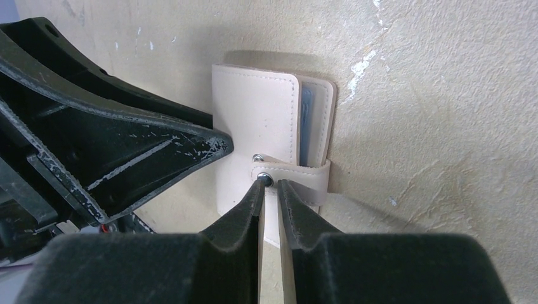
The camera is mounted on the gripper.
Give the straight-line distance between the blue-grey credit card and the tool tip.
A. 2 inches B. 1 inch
A
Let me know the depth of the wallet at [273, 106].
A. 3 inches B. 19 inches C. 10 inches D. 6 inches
D
